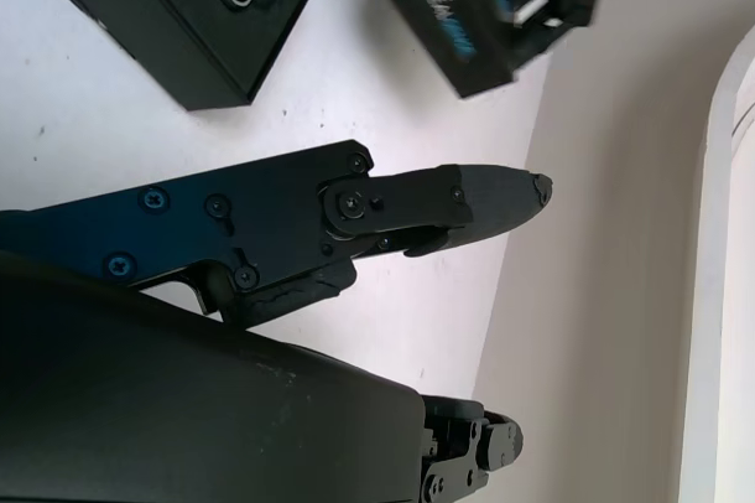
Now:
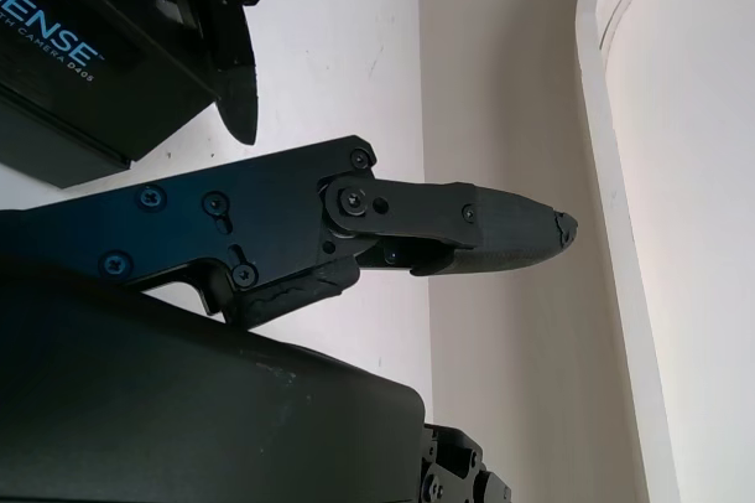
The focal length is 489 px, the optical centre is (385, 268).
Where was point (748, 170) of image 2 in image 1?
out of view
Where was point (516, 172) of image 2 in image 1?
[609, 235]
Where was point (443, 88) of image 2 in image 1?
[556, 136]
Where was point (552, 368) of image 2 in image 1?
[594, 443]
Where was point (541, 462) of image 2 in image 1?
out of view
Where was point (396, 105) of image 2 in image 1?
[505, 140]
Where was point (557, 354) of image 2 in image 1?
[603, 430]
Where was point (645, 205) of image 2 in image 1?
[742, 303]
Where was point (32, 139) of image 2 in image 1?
[179, 55]
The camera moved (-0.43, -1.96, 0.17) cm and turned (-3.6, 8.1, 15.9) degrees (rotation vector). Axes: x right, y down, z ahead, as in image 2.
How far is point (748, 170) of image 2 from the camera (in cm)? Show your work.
In image 1: out of view, so can't triangulate
Estimated depth ~ 58.1 cm
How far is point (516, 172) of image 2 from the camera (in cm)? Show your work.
In image 1: (609, 235)
Lens distortion: small
Without the rotation = (609, 235) rotated by (3.6, -8.1, -15.9) degrees = (512, 158)
Parallax in y = 158 - 172 = -14 px
Pixels from centre = 158 - 268 = -110 px
Depth = (focal length * move down - pixels from centre * move ahead) / parallax = (489 * (-1.96) - (-110) * 0.17) / (-14) = (-958.44 - (-18.7)) / (-14) = -939.74 / (-14) = 67.1 cm
